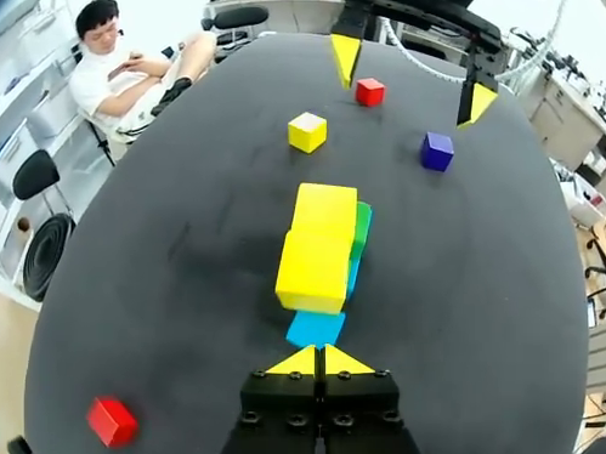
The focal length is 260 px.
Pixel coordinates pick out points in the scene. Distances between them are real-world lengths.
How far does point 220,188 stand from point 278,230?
8.3 centimetres

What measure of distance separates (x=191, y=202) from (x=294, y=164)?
11.7 centimetres

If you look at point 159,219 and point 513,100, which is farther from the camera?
point 513,100

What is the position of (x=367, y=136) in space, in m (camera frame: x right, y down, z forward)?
(0.078, -0.113, 0.296)

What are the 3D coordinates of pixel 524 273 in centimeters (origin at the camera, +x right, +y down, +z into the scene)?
(23.5, 4.4, 19.4)

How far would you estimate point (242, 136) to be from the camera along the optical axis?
30.1cm

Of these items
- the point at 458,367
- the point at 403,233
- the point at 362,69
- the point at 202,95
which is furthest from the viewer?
the point at 362,69

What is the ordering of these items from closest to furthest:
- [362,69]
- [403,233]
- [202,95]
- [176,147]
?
[403,233] < [176,147] < [202,95] < [362,69]

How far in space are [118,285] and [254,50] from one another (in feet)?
1.805

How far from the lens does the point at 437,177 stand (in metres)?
0.260

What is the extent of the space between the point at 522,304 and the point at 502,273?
0.041 m

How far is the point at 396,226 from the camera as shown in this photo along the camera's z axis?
0.746 feet

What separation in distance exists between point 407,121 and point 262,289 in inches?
11.42

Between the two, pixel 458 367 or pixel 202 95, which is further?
pixel 202 95

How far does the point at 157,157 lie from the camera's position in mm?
295

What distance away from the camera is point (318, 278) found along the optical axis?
11.2 cm

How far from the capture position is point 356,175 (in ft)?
0.855

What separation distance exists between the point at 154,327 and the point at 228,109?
0.301 meters

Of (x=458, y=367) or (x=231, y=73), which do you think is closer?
(x=458, y=367)

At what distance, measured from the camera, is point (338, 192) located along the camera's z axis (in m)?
0.137

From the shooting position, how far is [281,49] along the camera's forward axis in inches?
18.87

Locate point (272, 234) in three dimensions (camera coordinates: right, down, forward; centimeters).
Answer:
(-2.7, 0.7, 22.6)

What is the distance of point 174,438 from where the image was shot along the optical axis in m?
0.132
